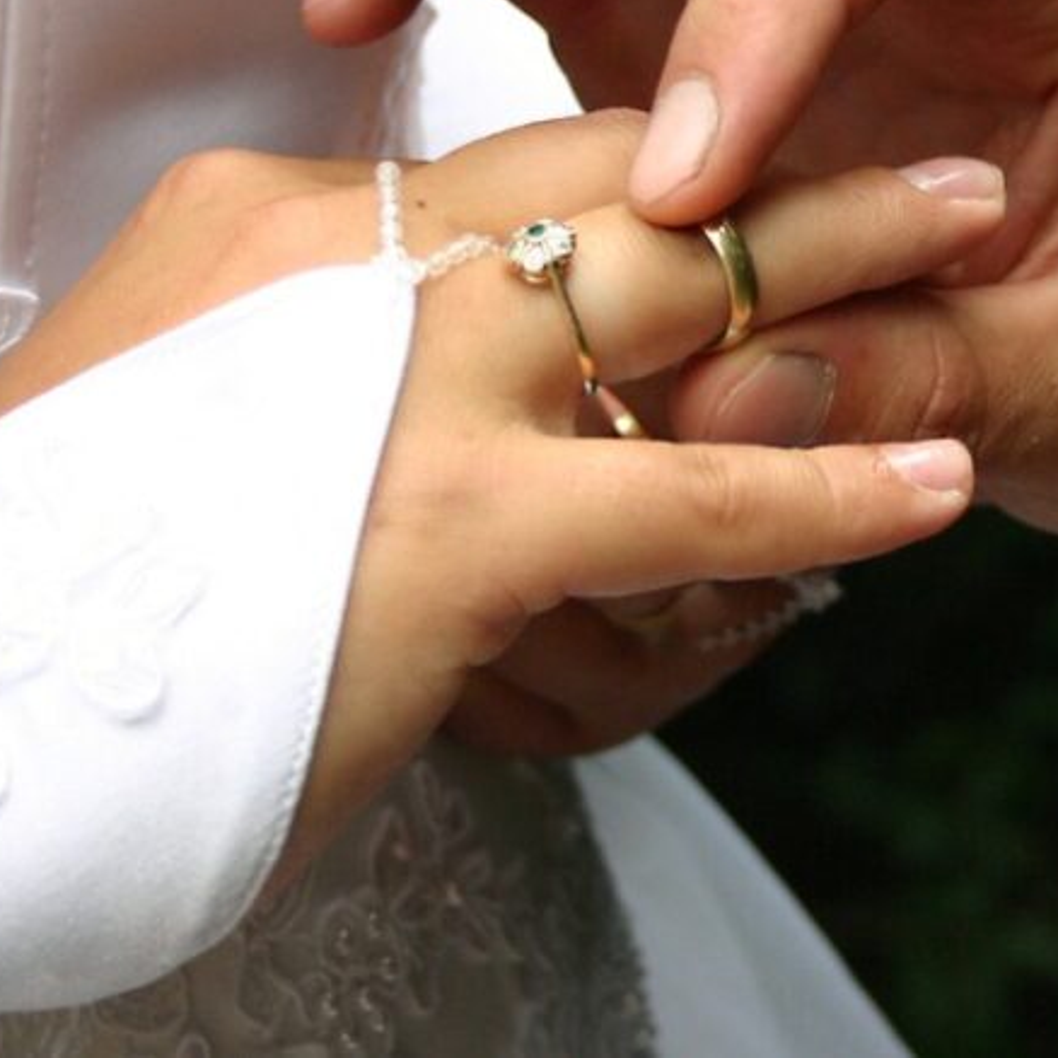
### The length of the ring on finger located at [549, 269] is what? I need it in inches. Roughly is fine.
About 1 in.

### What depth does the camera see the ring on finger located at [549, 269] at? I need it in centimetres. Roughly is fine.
About 41 cm.

